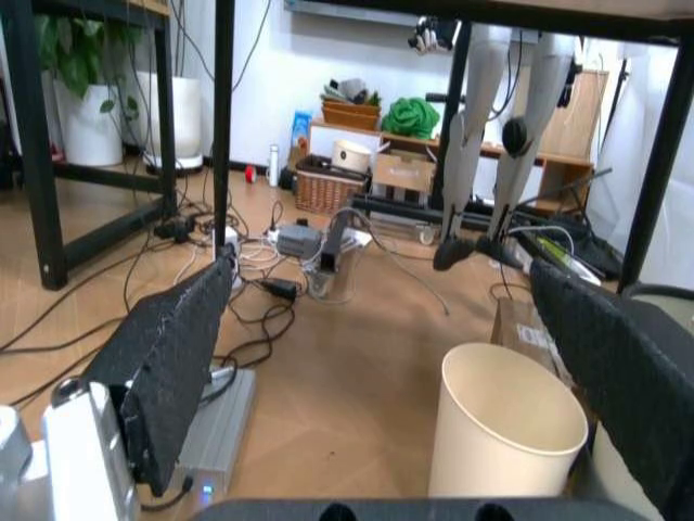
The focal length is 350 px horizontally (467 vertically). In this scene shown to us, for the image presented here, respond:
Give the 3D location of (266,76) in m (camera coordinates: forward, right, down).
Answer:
(2.594, -0.591, -1.029)

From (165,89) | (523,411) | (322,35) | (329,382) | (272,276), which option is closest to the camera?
(523,411)

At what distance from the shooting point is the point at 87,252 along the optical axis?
4.142 feet

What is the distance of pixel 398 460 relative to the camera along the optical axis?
780 millimetres

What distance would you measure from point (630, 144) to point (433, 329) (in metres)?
1.507

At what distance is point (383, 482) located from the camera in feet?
2.398

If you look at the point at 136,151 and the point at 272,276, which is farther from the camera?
the point at 136,151

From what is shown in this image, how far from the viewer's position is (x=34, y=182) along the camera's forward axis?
103.6 centimetres

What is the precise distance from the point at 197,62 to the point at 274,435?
8.257 feet

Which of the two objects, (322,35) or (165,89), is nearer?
(165,89)

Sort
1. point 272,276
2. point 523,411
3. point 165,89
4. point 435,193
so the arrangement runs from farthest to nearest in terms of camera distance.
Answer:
1. point 435,193
2. point 165,89
3. point 272,276
4. point 523,411

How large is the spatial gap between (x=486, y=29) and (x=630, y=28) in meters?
0.333

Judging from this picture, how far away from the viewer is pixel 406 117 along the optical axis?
2231 millimetres

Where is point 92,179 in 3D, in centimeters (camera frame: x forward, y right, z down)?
(178.1, -130.4, -31.5)

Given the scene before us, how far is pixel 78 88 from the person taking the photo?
2174 mm

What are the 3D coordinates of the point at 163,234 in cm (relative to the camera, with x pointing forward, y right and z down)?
(157.4, -82.6, -9.0)

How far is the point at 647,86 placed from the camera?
1.781 m

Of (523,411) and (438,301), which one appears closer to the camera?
(523,411)

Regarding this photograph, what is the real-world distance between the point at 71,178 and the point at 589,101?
2.953 meters

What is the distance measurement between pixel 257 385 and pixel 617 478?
74.7 cm

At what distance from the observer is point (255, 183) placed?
2556 millimetres

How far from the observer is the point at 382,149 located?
2.153m

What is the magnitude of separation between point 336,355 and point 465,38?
52.42 inches
